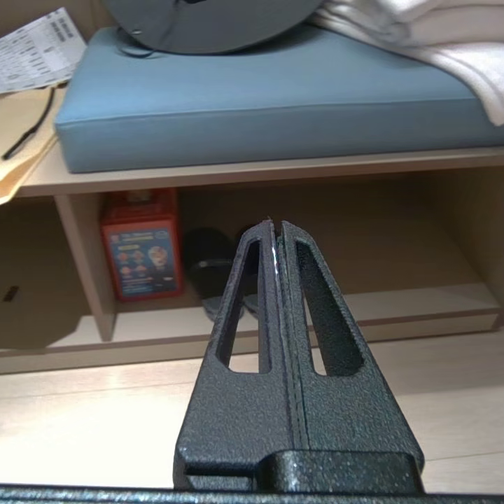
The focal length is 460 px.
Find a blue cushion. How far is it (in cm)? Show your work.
Position in the image: (310, 96)
Edges: (63, 102), (454, 77)
Span in pixels = √((454 - 63)² + (102 - 77)²) = 392 px
Real span ≈ 56.6 cm
Depth = focal length · real span / span in pixels = 460 · 56.6 / 392 = 66.4 cm
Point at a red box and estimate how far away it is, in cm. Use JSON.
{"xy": [139, 221], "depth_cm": 83.8}
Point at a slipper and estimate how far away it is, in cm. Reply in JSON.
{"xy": [208, 247], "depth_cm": 101.4}
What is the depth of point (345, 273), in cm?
99.8
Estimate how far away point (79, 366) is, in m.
0.91
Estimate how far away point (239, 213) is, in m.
1.16
